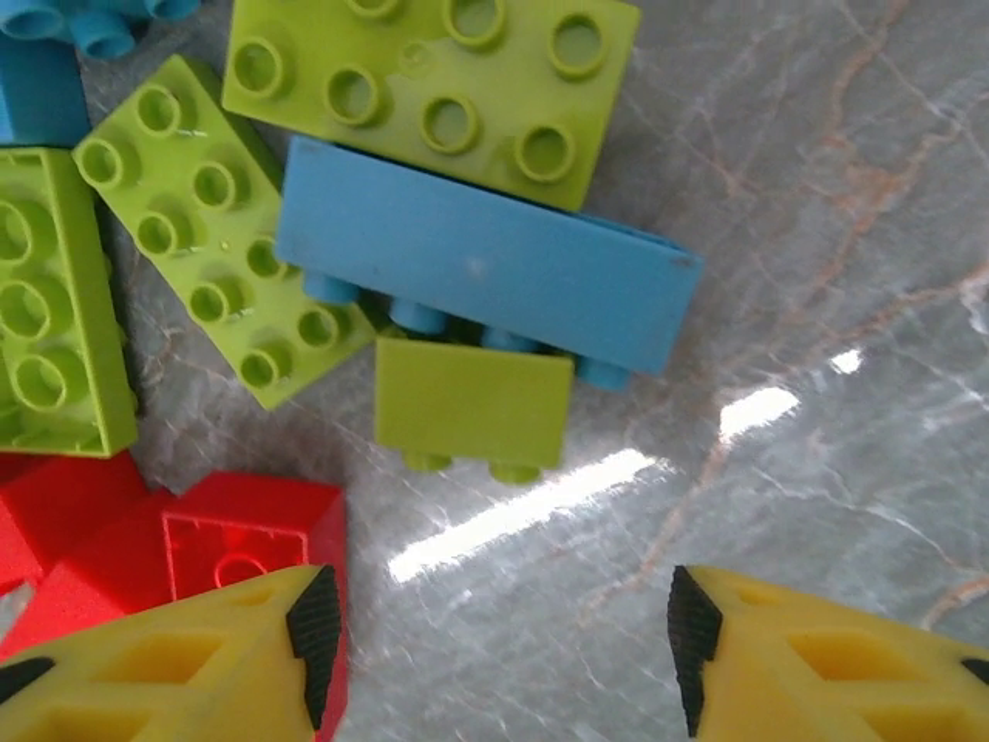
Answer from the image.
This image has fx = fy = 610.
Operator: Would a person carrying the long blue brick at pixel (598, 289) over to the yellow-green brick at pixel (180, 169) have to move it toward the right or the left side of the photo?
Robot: left
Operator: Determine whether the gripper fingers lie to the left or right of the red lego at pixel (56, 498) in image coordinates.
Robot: right
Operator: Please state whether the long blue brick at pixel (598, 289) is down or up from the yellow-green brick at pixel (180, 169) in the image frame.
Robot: down
